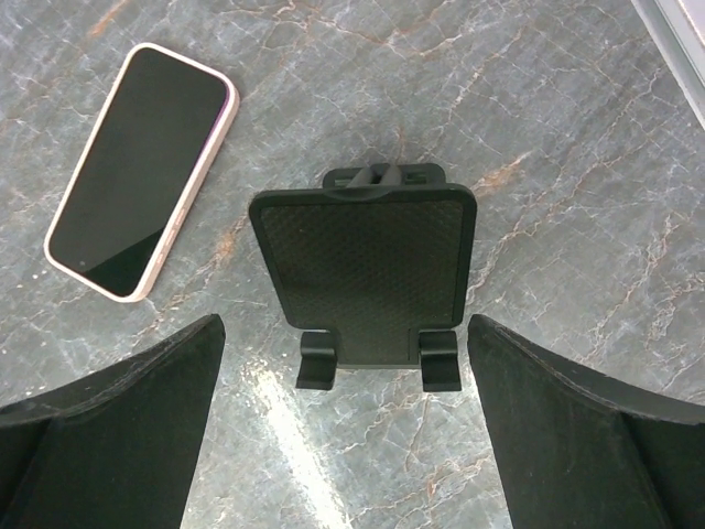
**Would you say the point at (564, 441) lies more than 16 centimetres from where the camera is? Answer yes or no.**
No

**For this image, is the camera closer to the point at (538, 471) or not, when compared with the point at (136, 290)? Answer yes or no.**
Yes

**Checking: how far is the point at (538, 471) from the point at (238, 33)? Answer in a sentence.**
It's about 27.8 centimetres.

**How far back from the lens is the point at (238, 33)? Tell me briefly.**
Depth: 26.6 centimetres.

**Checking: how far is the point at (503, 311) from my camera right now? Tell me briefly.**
24.1 centimetres, roughly.

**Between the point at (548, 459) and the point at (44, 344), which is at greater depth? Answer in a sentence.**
It would be the point at (44, 344).

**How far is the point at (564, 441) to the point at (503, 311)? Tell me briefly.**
~16.3 centimetres

